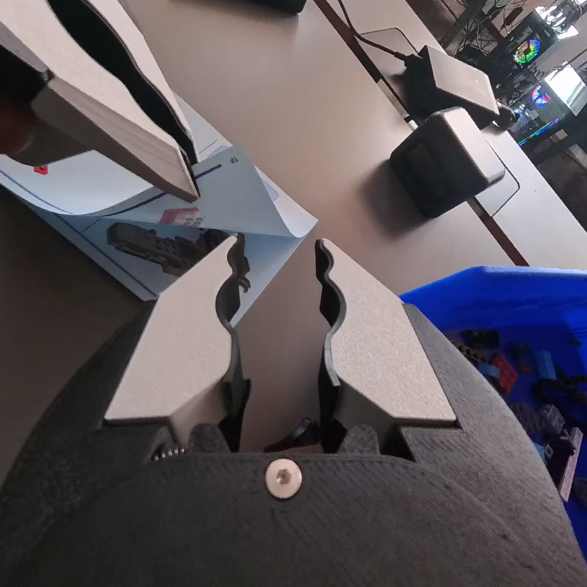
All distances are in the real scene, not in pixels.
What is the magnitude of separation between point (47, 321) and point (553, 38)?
2.825 m

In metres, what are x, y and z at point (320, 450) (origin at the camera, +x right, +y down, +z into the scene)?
(0.015, 0.091, 0.190)

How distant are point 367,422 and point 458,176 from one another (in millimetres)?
245

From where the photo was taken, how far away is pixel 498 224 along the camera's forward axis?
13.17 inches

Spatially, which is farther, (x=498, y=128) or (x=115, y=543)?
(x=498, y=128)

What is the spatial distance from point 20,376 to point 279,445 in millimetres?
128

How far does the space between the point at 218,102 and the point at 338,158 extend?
0.109 metres

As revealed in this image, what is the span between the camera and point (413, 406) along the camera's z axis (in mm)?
70

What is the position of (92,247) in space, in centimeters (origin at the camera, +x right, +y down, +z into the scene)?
(-11.2, -2.7, 16.3)

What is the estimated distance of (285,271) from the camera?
210 millimetres

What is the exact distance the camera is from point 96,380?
7.0 cm

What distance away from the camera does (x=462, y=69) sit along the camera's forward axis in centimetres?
34.3

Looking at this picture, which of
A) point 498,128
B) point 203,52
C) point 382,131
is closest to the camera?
point 203,52

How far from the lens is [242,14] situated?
25.9cm

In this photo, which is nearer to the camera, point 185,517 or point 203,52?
point 185,517

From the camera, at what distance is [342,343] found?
83 mm

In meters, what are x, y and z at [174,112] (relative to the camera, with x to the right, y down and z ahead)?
(-0.051, -0.078, 0.122)

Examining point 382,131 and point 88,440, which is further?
point 382,131

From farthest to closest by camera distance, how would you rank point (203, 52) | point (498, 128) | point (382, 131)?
point (498, 128)
point (382, 131)
point (203, 52)

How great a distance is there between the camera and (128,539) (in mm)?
46

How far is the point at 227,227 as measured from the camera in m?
0.158

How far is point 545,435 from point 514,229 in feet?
0.682

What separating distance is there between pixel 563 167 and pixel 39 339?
11.096ft
